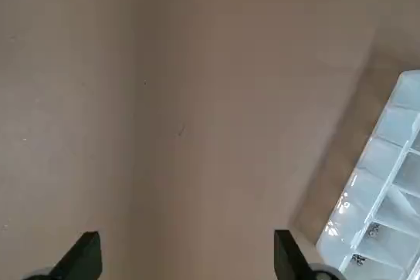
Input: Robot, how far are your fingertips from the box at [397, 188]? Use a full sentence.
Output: The distance from the fingertips to the box at [397, 188] is 40.4 centimeters.
